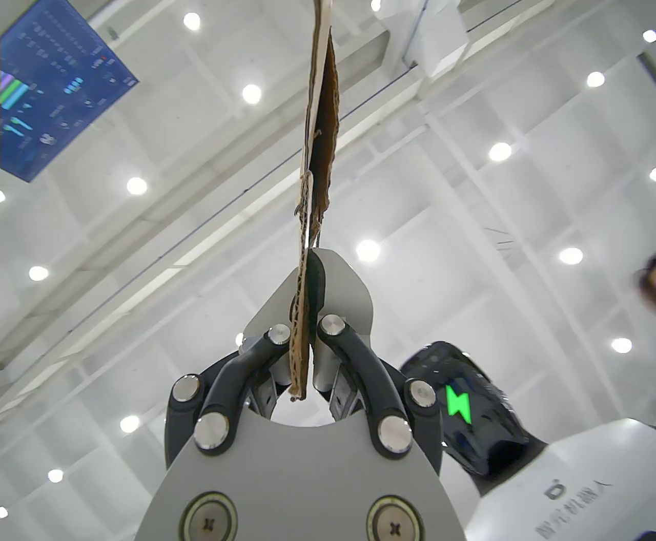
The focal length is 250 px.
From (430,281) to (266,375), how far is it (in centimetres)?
374.5

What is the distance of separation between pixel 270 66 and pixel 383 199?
88.54 inches

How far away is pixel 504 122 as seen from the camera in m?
3.036

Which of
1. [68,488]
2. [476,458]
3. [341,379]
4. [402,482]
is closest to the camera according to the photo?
[402,482]

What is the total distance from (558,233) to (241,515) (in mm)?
4529

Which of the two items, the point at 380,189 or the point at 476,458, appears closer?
the point at 476,458

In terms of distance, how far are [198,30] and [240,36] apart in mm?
583

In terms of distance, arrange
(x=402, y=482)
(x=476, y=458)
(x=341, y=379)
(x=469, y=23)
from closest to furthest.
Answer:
(x=402, y=482) → (x=341, y=379) → (x=476, y=458) → (x=469, y=23)

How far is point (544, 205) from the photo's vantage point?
303.9cm

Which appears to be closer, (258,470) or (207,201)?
(258,470)

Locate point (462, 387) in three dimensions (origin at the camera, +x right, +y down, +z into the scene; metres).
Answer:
(0.272, 0.224, 0.425)

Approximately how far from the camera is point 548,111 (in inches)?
115.04

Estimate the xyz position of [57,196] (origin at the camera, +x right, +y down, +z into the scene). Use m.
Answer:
(-3.582, -0.961, 3.306)

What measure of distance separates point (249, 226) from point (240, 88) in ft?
5.833

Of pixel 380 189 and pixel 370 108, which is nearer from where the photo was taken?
pixel 370 108

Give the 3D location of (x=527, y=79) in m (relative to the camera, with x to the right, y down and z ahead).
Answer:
(2.952, -2.511, 2.942)

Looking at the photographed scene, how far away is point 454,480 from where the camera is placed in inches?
133.41

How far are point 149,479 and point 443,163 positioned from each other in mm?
6371

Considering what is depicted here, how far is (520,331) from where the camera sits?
3.260m

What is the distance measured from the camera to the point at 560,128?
291.2 cm

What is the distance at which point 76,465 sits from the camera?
3618 millimetres

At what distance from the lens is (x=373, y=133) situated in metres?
3.271

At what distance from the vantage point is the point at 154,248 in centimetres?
358.1
